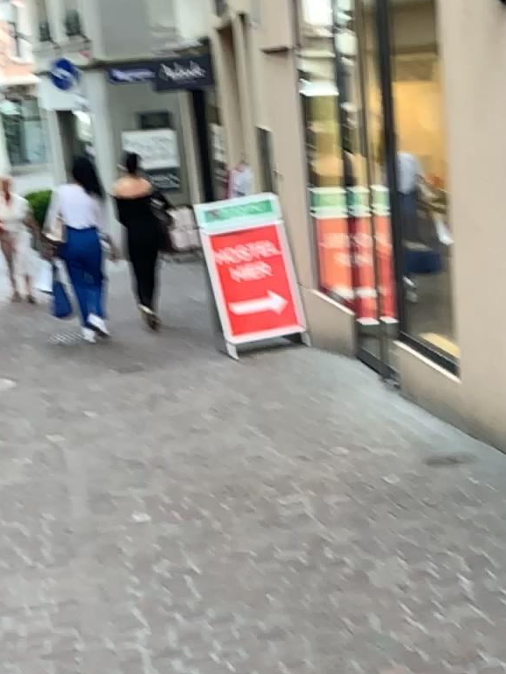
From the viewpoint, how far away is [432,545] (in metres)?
4.78

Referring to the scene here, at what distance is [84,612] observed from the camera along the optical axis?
14.9 ft

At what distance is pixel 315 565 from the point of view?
4742mm

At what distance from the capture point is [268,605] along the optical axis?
446 centimetres

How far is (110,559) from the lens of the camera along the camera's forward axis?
16.3ft
